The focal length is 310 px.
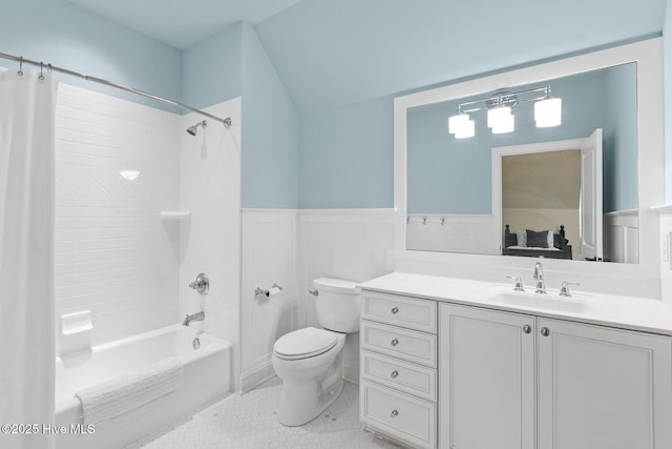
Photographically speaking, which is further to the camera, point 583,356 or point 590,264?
point 590,264

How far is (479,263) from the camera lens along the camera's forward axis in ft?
6.38

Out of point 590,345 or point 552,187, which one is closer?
point 590,345

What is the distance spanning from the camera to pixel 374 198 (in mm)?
2387

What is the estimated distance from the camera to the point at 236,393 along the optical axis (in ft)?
7.35

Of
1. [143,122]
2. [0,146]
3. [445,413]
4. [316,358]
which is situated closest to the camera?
[0,146]

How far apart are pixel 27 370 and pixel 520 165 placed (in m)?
2.53

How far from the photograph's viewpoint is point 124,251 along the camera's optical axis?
2332 mm

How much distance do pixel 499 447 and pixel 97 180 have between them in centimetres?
283

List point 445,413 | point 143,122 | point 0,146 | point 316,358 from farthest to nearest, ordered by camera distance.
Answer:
point 143,122 → point 316,358 → point 445,413 → point 0,146

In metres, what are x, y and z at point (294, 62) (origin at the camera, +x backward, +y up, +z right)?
(-2.46, 1.27, -0.32)

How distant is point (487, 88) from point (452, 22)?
0.44m

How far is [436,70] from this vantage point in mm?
2029

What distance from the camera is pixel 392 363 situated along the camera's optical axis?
1.69m

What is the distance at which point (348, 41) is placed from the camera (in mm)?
2172

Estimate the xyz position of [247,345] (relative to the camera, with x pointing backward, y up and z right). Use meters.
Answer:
(-2.30, -0.89, -0.65)

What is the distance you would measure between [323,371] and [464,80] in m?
2.07

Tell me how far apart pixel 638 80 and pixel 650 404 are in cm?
147

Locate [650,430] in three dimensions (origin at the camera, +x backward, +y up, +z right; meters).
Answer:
(-1.13, -0.74, 1.14)

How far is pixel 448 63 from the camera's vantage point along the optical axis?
1.97 metres

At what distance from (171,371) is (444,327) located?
161 cm

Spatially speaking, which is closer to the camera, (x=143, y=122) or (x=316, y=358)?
(x=316, y=358)

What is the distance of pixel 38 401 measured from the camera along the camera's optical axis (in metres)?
1.27
